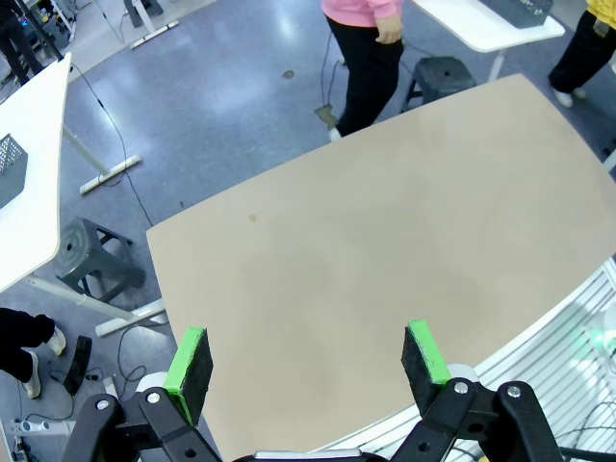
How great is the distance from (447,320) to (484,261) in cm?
15.6

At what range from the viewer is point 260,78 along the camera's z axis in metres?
2.200

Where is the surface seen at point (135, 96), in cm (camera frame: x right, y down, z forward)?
(-133.3, -109.1, 232.9)

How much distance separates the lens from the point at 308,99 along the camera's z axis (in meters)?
2.064

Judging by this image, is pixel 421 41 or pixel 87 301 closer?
pixel 87 301

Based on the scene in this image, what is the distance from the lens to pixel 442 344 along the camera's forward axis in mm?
625

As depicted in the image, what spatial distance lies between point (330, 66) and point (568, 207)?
188.9 centimetres

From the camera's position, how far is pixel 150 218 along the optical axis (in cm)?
186.1

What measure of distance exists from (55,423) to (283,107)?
7.634 ft

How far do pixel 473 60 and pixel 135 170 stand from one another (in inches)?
96.32

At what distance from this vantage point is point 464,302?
65.0cm

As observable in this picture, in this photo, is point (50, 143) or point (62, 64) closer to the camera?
point (50, 143)

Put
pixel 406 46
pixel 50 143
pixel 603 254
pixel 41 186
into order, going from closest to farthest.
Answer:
1. pixel 603 254
2. pixel 41 186
3. pixel 50 143
4. pixel 406 46

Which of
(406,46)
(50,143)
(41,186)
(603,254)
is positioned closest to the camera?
(603,254)

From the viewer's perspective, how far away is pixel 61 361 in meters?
1.575

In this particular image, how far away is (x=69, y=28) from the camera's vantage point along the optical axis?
10.262 feet

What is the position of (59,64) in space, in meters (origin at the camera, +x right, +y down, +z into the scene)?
(-1.205, -0.838, 1.237)

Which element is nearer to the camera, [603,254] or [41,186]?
[603,254]

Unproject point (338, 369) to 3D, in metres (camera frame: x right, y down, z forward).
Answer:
(0.059, 0.250, 0.631)

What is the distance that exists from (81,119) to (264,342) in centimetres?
270.6

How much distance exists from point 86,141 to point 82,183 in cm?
41.5

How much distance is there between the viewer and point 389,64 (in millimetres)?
1138

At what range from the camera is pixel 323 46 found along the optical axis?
2268 mm
